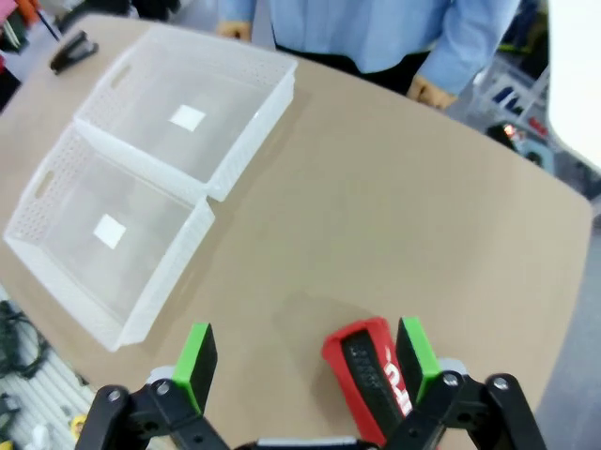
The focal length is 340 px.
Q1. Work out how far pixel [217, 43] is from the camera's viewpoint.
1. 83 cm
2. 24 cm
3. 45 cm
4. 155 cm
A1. 3

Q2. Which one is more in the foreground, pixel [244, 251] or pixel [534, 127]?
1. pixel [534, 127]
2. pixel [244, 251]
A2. 2

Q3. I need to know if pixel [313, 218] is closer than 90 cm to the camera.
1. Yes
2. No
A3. 1

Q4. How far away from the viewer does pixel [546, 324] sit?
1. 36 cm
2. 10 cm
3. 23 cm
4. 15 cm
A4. 1

